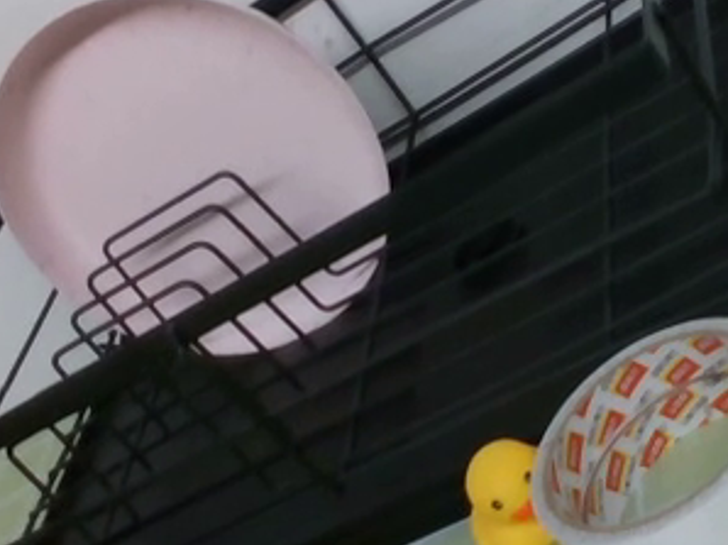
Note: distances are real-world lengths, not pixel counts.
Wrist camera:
direct distance the spot at pixel (291, 18)–the spot at pixel (470, 543): 30.3 cm
distance from camera to the spot at pixel (353, 487): 54.1 cm
camera depth of the spot at pixel (477, 443): 49.8 cm
3D dist the spot at pixel (37, 123) to the spot at pixel (477, 443): 28.6 cm
